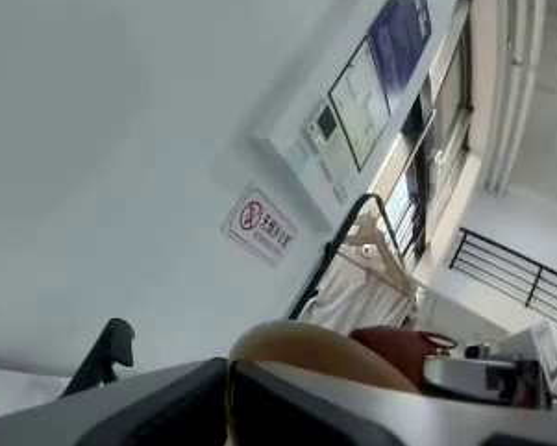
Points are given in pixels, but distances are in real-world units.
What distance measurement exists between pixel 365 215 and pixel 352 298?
1.211 feet

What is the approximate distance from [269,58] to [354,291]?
0.945 meters

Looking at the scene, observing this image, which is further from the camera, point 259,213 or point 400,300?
point 400,300

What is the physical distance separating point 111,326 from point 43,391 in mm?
178

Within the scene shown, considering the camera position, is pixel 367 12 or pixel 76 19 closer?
pixel 76 19

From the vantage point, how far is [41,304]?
310mm

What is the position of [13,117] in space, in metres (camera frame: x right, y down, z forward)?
(-0.290, -0.124, 0.213)

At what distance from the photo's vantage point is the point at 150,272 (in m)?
0.452

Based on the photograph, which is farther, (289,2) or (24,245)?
(289,2)

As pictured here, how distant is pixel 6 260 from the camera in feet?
0.828

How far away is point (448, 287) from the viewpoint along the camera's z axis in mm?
4197

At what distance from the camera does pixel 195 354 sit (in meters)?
0.626

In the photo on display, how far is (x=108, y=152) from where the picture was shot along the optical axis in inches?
12.72

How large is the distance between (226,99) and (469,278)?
5.007 meters

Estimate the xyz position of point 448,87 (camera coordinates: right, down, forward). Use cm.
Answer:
(192.1, -145.9, 278.1)

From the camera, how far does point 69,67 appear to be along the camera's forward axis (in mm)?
243

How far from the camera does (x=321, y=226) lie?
81.5 centimetres
